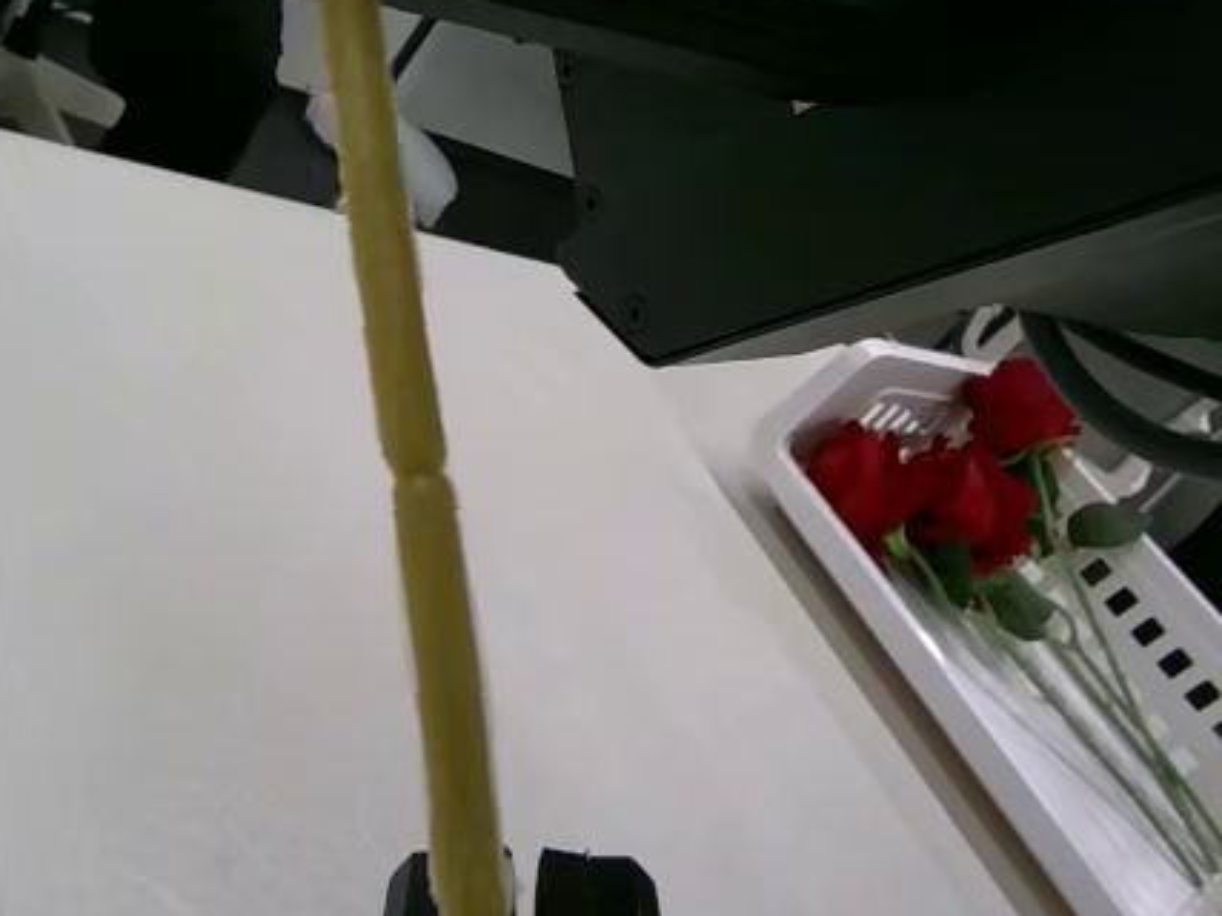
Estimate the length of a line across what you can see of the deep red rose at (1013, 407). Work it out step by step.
True size ≈ 5.6 cm
Edge pixels: (995, 370), (1032, 444)
Size in the image = √((1032 − 995)² + (444 − 370)²) = 83 px
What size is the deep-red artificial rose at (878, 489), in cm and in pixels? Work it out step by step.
True size ≈ 6.2 cm
Edge pixels: (830, 441), (905, 516)
Size in the image = √((905 − 830)² + (516 − 441)²) = 106 px
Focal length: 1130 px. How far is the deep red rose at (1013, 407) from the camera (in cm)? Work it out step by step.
Depth = focal length × true size / size in the image = 1130 × 5.6 / 83 = 76.2 cm
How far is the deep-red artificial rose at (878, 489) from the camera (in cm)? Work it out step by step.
Depth = focal length × true size / size in the image = 1130 × 6.2 / 106 = 66.1 cm
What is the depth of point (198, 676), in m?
0.366
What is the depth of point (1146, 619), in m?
0.772
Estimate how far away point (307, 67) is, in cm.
242.3
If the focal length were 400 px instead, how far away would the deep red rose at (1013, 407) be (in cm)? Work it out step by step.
Depth = focal length × true size / size in the image = 400 × 5.6 / 83 = 27.0 cm
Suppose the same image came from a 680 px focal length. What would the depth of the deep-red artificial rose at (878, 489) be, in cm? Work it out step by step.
Depth = focal length × true size / size in the image = 680 × 6.2 / 106 = 39.8 cm
